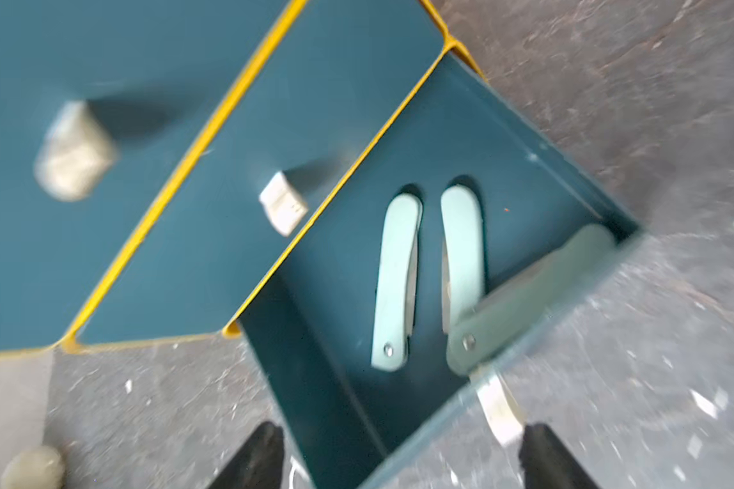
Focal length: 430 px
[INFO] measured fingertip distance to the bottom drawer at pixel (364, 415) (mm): 185
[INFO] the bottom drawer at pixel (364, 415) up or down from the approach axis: down
